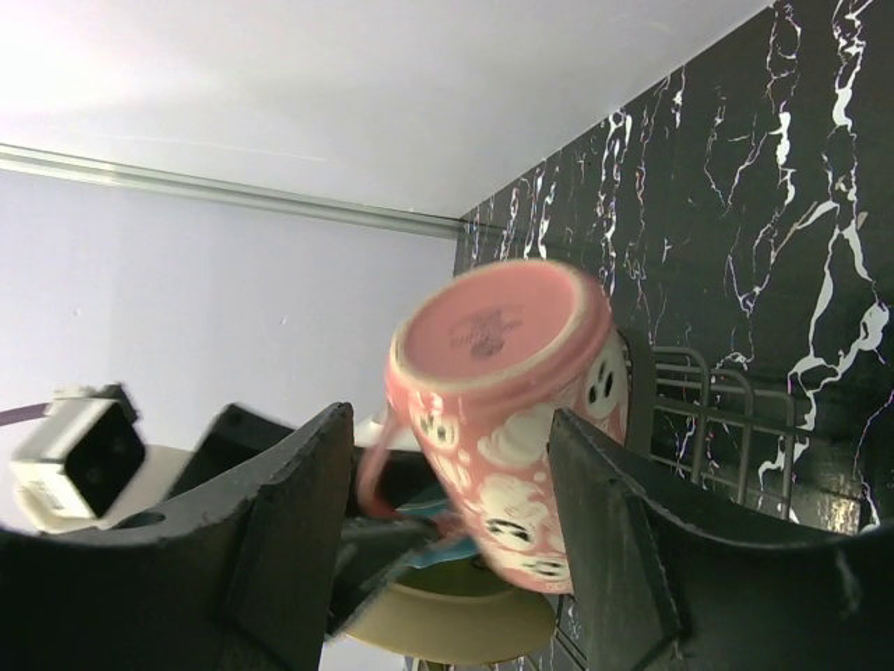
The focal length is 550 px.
What's the remaining forward stroke to the pink mug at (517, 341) in centimeters? Answer in a sentence.
Answer:
Ignoring sideways offset, the pink mug is ahead of the fingertips along the approach axis by 3.2 centimeters.
What side-to-side motion aligns the claw with the pink mug in centimeters? Answer in a sentence.
Answer:
The TCP must translate sideways to align with the pink mug, by 2.3 centimeters to the right.
